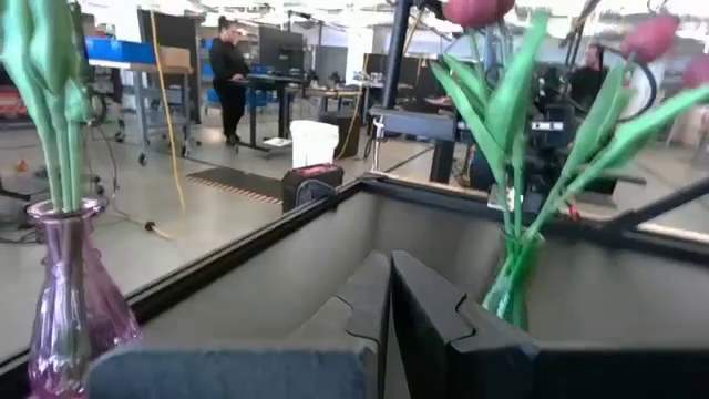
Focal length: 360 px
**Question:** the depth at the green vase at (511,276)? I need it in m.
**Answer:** 0.30 metres, roughly.

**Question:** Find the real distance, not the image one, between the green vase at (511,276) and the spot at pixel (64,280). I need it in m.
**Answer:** 0.33 metres or so.

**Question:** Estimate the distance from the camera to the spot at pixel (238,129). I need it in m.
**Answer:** It's about 5.14 metres away.

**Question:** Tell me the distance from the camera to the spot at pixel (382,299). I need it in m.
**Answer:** It's 0.07 metres away.

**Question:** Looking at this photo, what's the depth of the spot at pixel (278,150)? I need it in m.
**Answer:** The depth is 4.67 metres.

